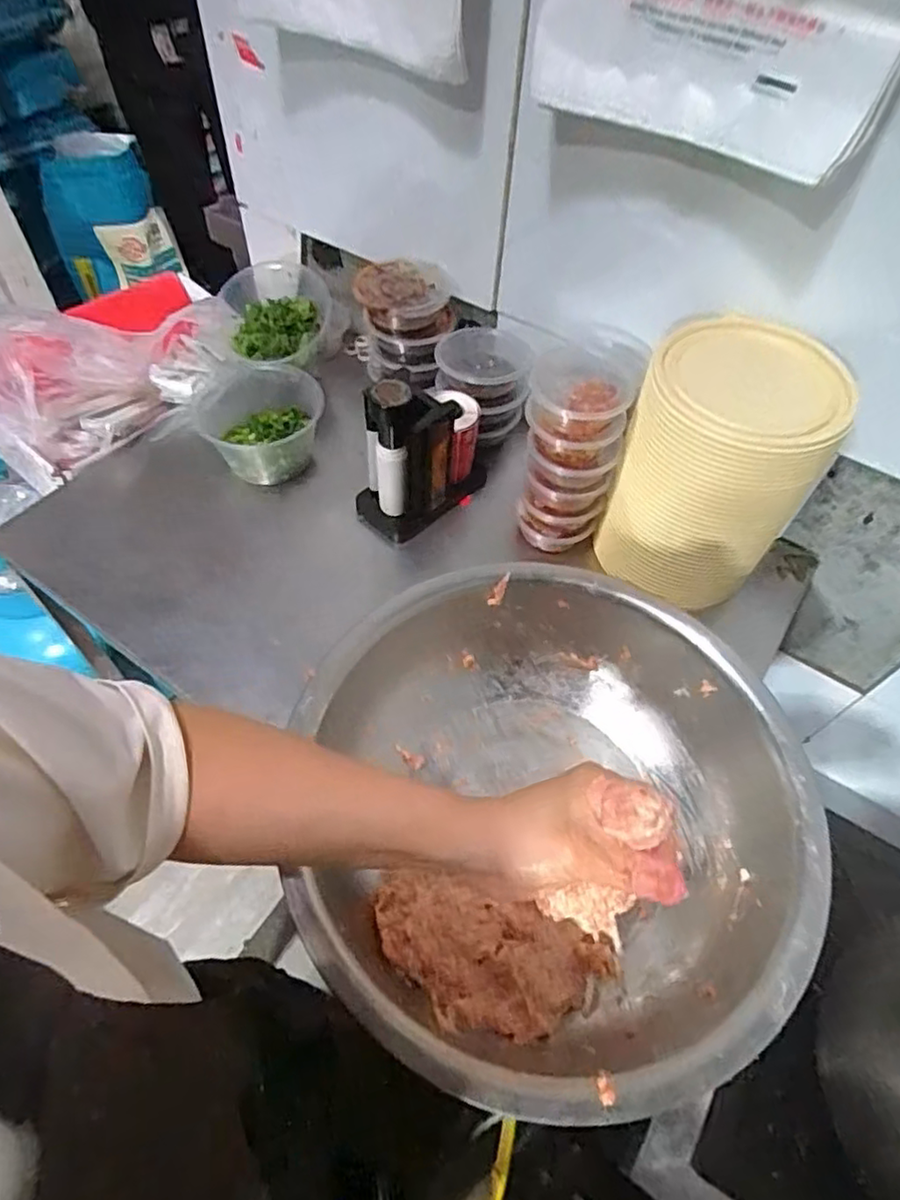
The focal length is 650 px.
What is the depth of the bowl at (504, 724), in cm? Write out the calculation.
Edge pixels: (547, 562), (547, 1124)
Real span ≈ 43.2 cm
Apparent span = 1124 − 562 = 562 px
Depth = focal length × real span ÷ apparent span = 650 × 43.2 ÷ 562 = 50.0 cm
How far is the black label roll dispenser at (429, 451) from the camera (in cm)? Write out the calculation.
Edge pixels: (400, 379), (400, 543)
Real span ≈ 17.3 cm
Apparent span = 543 − 379 = 164 px
Depth = focal length × real span ÷ apparent span = 650 × 17.3 ÷ 164 = 68.6 cm
